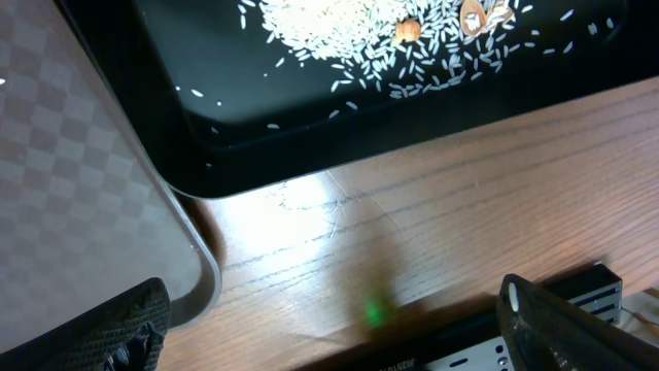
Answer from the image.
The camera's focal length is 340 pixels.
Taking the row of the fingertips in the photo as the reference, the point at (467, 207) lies above it.
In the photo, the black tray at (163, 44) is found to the left of the gripper.
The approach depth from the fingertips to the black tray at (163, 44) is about 104 mm.
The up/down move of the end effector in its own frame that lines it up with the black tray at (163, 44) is 66 mm up.
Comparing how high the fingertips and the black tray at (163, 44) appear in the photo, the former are lower.
